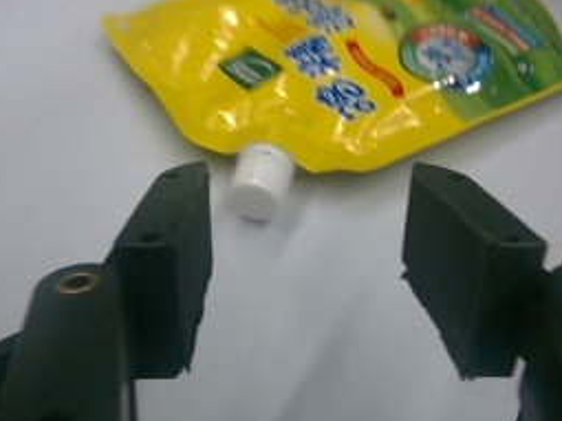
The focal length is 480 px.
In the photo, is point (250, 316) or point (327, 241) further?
point (327, 241)

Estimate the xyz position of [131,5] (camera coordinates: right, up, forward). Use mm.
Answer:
(-83, 114, 267)

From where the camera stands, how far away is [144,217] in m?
0.085

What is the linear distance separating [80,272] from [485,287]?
66 mm

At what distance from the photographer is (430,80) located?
0.213m

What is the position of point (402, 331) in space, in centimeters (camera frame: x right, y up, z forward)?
(4.0, -4.0, 15.6)

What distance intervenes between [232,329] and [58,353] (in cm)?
9.5

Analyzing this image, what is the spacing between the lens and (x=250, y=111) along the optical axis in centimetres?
19.4

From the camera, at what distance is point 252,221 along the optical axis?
7.12 inches

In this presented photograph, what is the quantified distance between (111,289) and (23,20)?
9.39 inches

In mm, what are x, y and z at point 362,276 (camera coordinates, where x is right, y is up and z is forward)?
(29, -23, 169)

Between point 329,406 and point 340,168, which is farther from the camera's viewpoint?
point 340,168

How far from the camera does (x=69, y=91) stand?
0.220 m

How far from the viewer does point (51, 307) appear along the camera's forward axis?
69mm

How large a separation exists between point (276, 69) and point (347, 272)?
0.311 ft

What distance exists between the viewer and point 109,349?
61 millimetres

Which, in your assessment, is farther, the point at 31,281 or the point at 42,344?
the point at 31,281

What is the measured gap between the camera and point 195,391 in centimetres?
14.0

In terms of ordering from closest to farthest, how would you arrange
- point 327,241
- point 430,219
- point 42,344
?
point 42,344 → point 430,219 → point 327,241

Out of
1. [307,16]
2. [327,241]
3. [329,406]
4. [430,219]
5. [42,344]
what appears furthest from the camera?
[307,16]

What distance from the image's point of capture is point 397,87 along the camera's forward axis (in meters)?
0.210

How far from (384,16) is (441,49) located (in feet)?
0.106

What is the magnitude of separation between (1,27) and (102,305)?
0.790 feet
